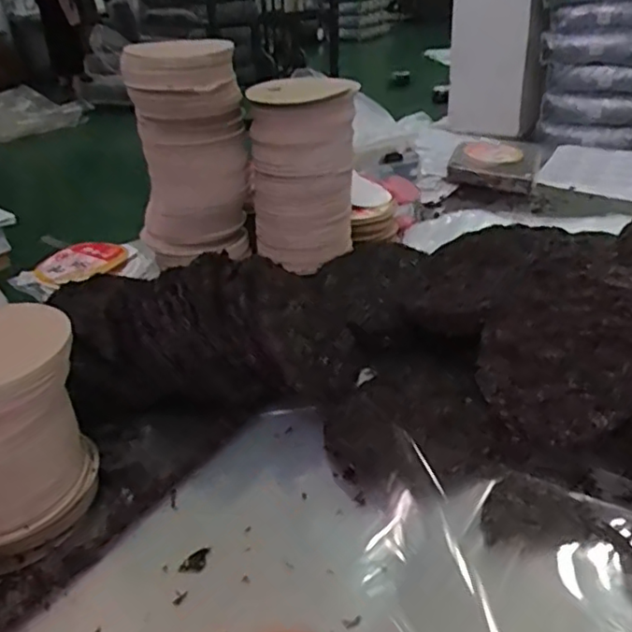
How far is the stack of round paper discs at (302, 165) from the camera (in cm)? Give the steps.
Edges: (302, 77), (302, 275)
Actual span ≈ 31.8 cm
Span in pixels = 275 - 77 = 198 px
Focal length ≈ 640 px
Depth = focal length * actual span / span in pixels = 640 * 31.8 / 198 = 102.8 cm
